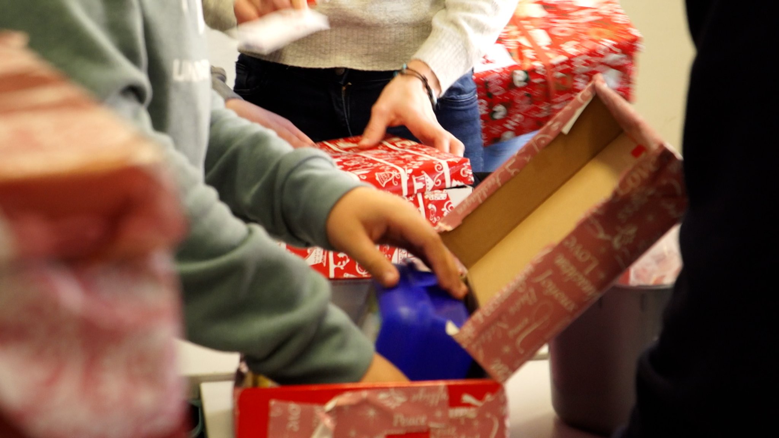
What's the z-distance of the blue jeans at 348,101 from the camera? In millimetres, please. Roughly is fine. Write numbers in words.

One thousand six hundred eighty-seven millimetres

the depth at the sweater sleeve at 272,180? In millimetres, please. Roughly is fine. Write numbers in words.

One thousand one hundred eighty-seven millimetres

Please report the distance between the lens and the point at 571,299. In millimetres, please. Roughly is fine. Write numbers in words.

Nine hundred eighty-two millimetres

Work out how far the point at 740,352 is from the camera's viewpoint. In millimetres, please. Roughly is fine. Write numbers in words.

Seven hundred eighty-two millimetres

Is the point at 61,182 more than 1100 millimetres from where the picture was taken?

No

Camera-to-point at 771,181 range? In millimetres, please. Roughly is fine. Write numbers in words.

Seven hundred sixty-four millimetres

